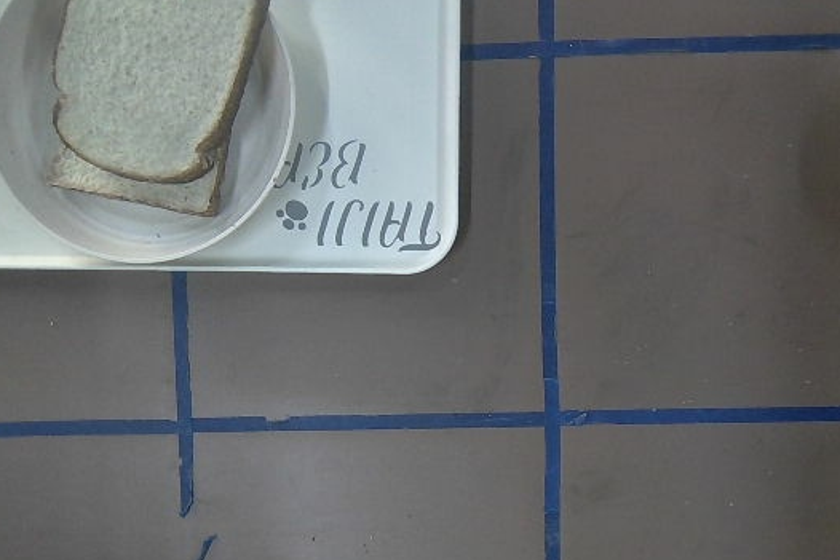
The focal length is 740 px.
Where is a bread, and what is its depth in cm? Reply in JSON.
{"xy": [154, 55], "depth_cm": 43.7}
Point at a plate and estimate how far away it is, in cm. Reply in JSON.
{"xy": [115, 230], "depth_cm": 49.1}
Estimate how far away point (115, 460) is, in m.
0.497
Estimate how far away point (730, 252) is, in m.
0.483
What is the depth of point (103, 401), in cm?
49.6
